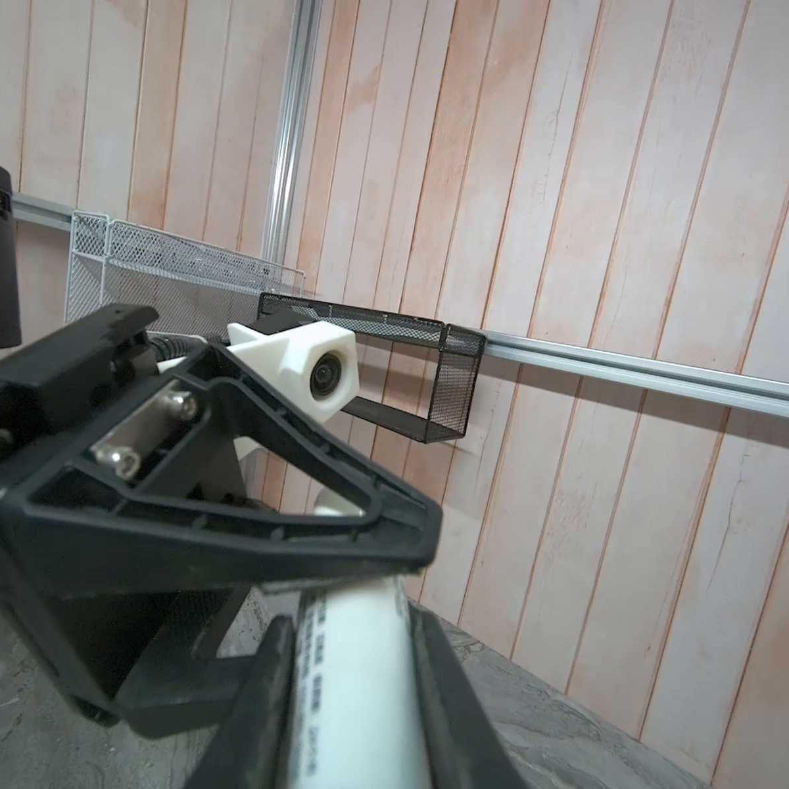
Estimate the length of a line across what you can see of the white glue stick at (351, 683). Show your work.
Real size ~ 2.0 cm
Edge pixels: (294, 683), (415, 683)
Size in pixels = 415 - 294 = 121 px
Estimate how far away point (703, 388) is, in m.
0.450
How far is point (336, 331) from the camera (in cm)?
19.3
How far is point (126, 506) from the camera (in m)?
0.086
